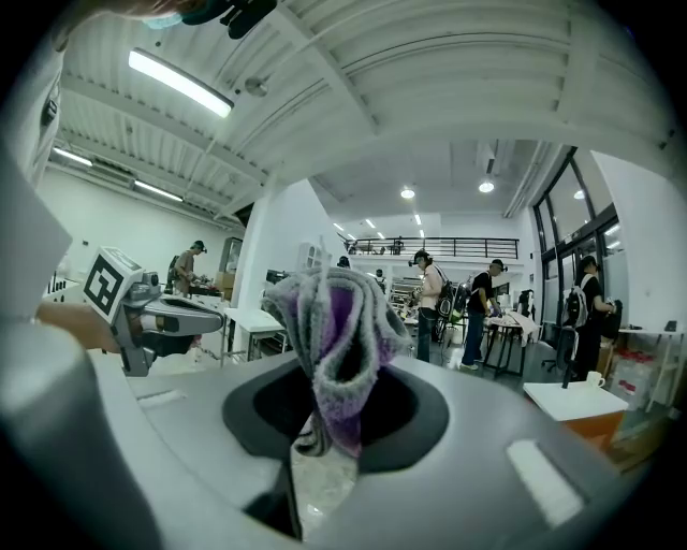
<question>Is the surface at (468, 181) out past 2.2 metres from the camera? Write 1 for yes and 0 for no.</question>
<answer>1</answer>
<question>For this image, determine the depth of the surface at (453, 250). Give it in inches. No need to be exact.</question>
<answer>230</answer>
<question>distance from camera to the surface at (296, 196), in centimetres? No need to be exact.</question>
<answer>360</answer>
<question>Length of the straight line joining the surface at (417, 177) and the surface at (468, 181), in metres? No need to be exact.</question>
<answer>2.04</answer>
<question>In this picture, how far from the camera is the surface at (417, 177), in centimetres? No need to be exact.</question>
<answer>567</answer>
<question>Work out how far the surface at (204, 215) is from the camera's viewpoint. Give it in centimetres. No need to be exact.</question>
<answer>391</answer>
